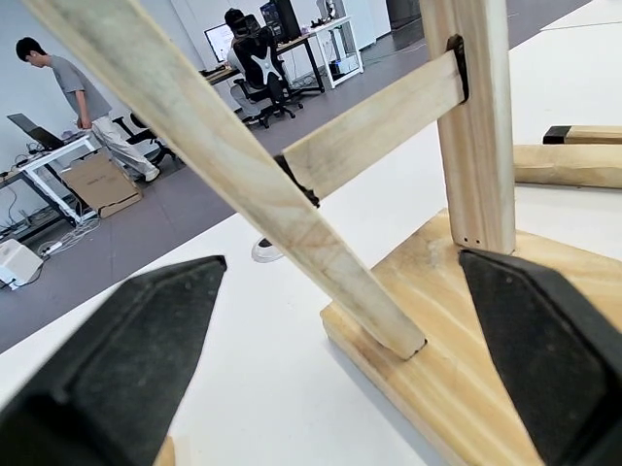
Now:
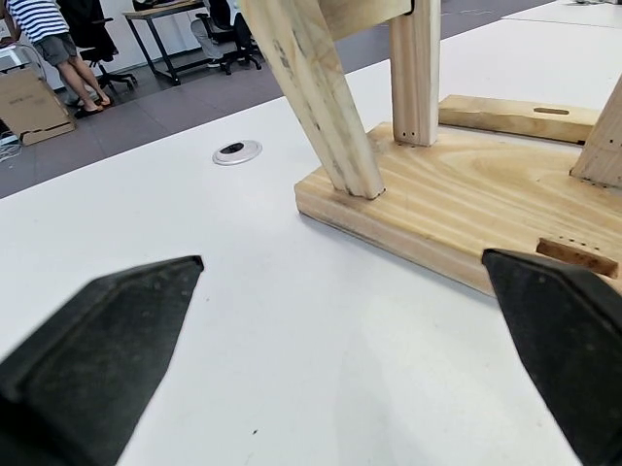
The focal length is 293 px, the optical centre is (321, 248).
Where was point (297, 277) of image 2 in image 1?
[355, 433]
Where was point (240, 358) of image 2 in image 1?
out of view
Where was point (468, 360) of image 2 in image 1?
out of view
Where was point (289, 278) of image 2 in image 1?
[345, 435]
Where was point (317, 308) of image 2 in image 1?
out of view
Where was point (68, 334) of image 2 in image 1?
on the gripper
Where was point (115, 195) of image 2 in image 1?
hidden
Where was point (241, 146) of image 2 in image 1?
hidden
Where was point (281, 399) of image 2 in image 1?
out of view
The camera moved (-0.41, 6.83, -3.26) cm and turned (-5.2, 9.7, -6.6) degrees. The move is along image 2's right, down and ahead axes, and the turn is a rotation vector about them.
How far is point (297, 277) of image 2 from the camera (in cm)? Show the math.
Same point in image 1: (355, 433)
Lens distortion: small
Corrected for the turn = (355, 433) rotated by (5.2, -9.7, 6.6) degrees = (286, 398)
Parallax in y = 398 - 277 = 121 px
Pixels from centre = 398 - 248 = 150 px
Depth = (focal length * move down - pixels from centre * move ahead) / parallax = (293 * 6.83 - 150 * (-3.26)) / 121 = (2001.19 - (-489)) / 121 = 2490.19 / 121 = 20.6 cm
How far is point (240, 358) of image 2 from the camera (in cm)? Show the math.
Same point in image 1: out of view, so can't triangulate
Depth: about 17.0 cm
